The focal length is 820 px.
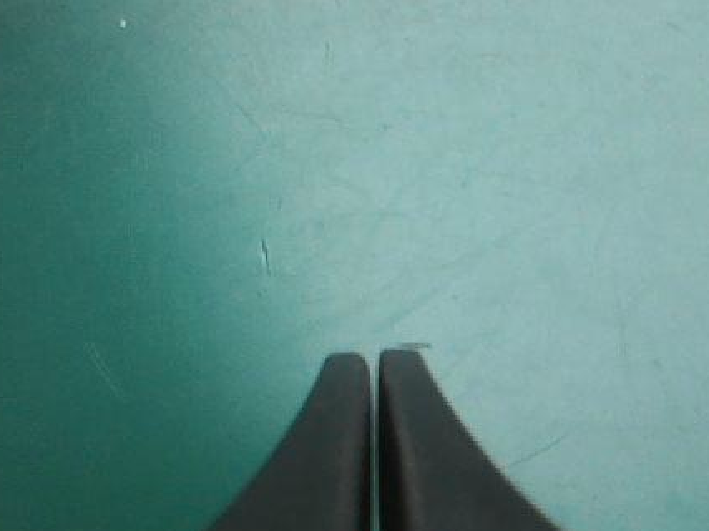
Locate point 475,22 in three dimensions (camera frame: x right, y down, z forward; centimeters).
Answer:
(3.9, -7.8, 25.6)

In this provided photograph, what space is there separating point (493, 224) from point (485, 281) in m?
0.02

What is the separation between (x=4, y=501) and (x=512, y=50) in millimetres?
192

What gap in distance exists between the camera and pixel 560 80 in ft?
0.83

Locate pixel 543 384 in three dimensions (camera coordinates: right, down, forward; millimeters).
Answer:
(52, 33, 230)

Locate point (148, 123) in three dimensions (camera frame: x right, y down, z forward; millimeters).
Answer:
(-61, -42, 243)

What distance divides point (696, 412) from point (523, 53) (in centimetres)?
11.7

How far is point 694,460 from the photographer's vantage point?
0.746ft

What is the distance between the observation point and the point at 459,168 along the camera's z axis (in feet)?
0.80

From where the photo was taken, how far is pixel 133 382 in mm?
225

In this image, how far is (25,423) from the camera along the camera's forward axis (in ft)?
0.73

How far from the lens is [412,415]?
97mm

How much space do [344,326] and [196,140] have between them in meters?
0.07

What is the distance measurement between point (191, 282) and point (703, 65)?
172 mm

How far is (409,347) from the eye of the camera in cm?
23.1

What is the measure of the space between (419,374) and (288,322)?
124 millimetres

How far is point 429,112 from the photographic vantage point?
0.25 meters

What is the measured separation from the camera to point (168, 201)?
23.7 centimetres
